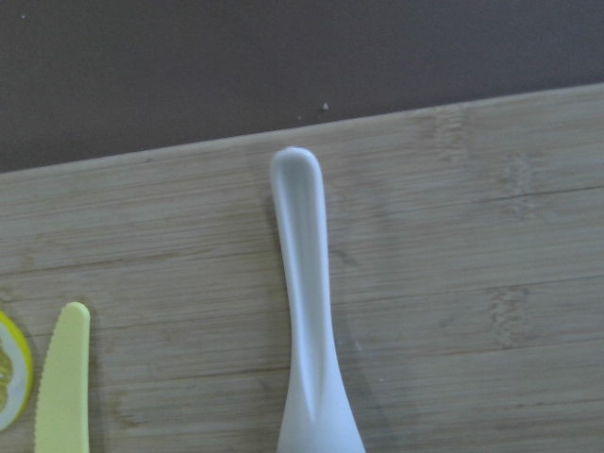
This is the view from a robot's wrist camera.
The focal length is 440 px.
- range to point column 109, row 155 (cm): 17.9
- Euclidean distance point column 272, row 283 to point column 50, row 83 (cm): 12.1
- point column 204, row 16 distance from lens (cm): 17.0
